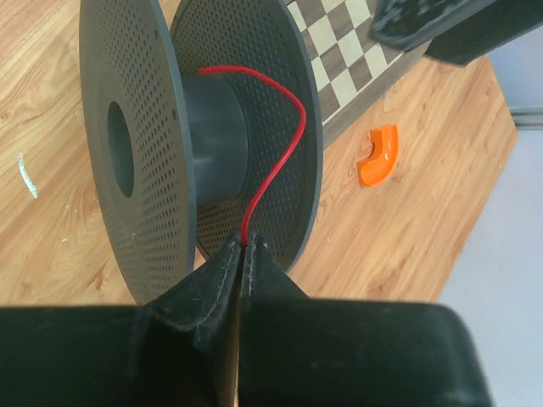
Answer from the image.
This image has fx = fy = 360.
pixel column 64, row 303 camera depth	29cm.
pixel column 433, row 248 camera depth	60cm.
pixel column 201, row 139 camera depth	17cm.
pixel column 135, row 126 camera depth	16cm.
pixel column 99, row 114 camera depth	22cm.
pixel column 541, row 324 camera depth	52cm.
